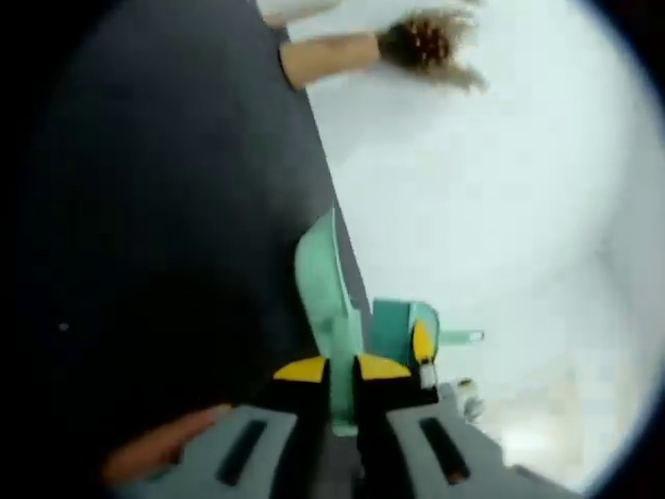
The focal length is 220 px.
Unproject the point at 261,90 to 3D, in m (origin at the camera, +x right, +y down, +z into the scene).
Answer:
(-0.079, -0.156, 0.159)

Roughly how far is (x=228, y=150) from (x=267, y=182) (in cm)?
5.6

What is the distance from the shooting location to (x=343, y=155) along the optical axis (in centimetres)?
46.8

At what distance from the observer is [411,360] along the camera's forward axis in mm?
275

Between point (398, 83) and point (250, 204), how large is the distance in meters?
0.41

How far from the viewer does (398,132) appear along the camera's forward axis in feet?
1.39

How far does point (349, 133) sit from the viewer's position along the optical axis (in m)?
0.43

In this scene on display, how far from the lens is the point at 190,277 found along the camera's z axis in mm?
79

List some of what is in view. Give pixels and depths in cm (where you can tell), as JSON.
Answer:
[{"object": "light green dustpan", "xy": [317, 280]}, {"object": "black tabletop", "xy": [156, 208], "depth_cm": 6.2}, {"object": "tan vase", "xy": [333, 54]}]

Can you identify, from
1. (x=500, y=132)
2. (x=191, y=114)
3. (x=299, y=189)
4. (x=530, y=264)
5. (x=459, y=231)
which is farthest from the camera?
(x=530, y=264)

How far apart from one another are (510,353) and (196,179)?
1094 mm

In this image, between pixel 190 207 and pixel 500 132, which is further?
pixel 500 132

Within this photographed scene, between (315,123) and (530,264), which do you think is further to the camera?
(530,264)

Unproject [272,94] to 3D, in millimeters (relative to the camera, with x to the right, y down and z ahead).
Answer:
(-77, -175, 188)

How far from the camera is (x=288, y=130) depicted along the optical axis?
0.760ft

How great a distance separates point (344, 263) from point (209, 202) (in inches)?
15.50

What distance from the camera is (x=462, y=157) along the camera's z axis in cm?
45.0

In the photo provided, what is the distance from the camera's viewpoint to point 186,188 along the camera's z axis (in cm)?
8.0
